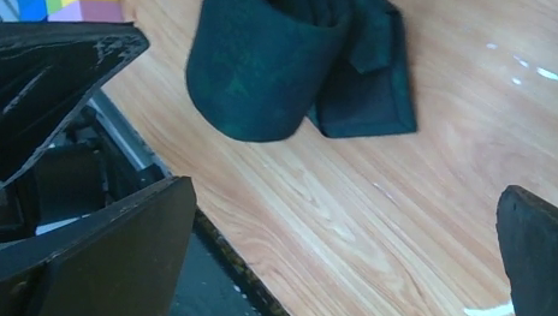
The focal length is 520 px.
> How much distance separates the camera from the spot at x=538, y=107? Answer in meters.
0.191 m
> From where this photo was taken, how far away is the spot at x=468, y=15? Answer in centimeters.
20.7 cm
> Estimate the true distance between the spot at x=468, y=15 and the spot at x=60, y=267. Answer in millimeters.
180 mm
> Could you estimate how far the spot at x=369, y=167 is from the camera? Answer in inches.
10.4 in
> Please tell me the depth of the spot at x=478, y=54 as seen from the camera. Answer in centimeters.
20.6 cm
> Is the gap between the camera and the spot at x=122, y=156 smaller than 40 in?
yep
